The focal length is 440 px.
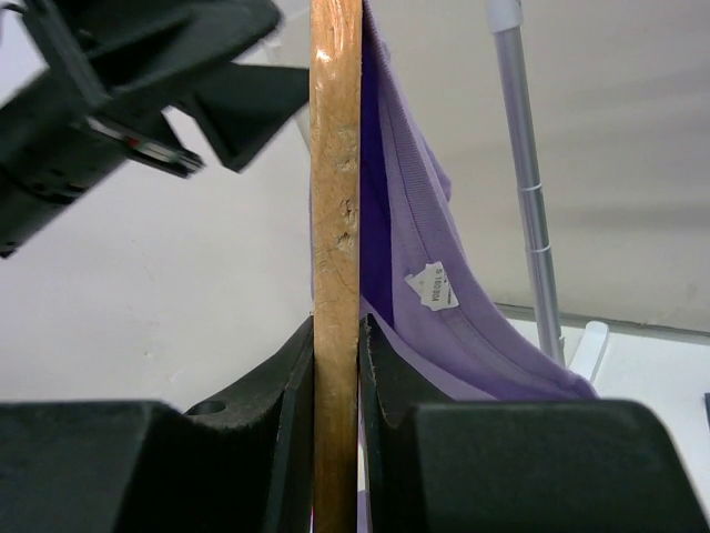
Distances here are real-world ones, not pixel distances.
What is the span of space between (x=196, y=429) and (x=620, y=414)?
0.119 feet

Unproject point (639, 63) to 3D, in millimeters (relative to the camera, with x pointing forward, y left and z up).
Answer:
(501, -326, 238)

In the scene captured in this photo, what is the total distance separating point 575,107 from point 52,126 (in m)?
0.576

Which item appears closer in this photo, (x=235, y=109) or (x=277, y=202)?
(x=235, y=109)

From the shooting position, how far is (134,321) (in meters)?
0.704

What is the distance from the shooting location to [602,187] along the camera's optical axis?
594mm

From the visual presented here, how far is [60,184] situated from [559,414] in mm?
277

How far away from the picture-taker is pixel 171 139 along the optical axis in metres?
0.224

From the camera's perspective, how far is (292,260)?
0.895 metres

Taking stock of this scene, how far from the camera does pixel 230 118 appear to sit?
0.846ft

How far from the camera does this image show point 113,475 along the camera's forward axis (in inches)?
1.26

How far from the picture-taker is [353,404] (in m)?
0.113

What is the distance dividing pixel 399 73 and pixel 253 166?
1.025ft

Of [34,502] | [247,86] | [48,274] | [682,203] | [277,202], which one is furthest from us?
[277,202]

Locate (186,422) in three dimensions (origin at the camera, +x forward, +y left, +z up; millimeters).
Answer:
(40, 15, -14)

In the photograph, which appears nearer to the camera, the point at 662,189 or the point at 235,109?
the point at 235,109

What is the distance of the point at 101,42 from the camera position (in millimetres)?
185
